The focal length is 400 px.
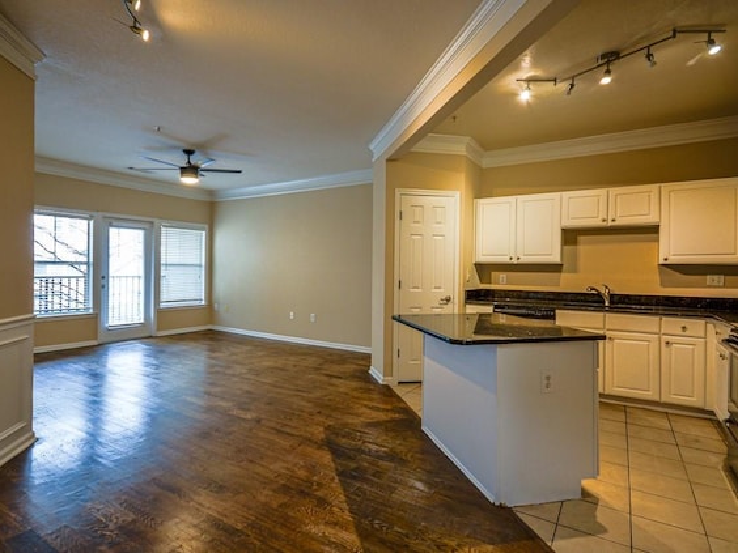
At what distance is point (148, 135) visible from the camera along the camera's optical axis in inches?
175

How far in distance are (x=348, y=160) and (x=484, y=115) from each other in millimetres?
2179

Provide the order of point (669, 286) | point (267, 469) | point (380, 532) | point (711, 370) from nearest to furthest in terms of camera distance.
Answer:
point (380, 532) → point (267, 469) → point (711, 370) → point (669, 286)

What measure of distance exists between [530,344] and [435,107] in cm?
191

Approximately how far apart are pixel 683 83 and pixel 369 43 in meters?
2.54

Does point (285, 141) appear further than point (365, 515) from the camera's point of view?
Yes

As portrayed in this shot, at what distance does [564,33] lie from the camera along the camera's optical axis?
2573 millimetres

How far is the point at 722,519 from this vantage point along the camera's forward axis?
84.7 inches

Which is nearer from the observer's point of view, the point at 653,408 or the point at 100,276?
the point at 653,408

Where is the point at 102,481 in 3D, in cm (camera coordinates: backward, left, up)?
(-230, 160, -123)

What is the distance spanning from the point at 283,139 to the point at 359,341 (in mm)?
3172

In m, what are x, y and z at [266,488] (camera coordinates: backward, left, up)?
(-2.30, 0.61, -1.24)

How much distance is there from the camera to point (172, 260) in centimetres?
725

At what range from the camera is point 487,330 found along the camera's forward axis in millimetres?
2444

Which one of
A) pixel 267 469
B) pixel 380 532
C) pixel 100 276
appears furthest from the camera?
pixel 100 276

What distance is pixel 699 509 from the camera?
224 centimetres

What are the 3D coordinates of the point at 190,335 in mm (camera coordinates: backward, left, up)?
(-7191, 3326, -1094)

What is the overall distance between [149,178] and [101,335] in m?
2.71

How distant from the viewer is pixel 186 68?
2.96 metres

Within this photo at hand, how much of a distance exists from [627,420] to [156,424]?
157 inches

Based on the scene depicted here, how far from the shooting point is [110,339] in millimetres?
6332

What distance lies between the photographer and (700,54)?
111 inches

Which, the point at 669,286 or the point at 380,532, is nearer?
the point at 380,532
